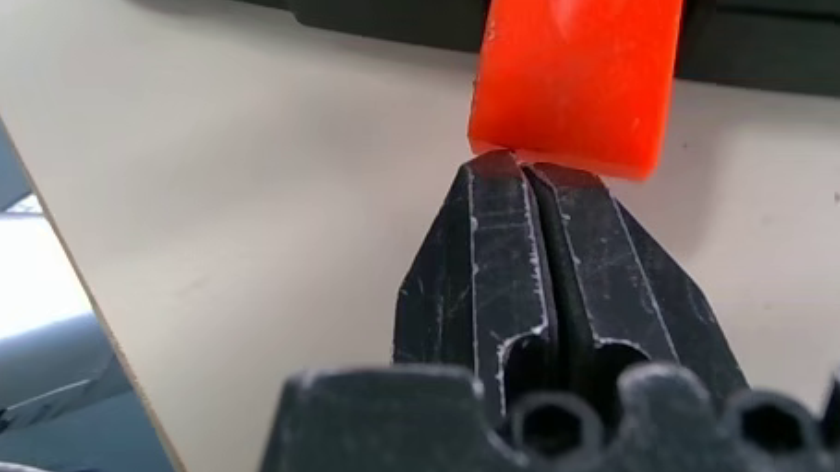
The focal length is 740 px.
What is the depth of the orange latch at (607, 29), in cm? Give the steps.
True span ≈ 2.8 cm
Edge pixels: (487, 9), (678, 41)
Span in the image = √((678 - 487)² + (41 - 9)²) = 194 px
Depth = focal length × true span / span in the image = 740 × 2.8 / 194 = 10.7 cm
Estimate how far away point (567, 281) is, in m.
0.069
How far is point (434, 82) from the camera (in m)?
0.157
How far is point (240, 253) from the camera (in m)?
0.141
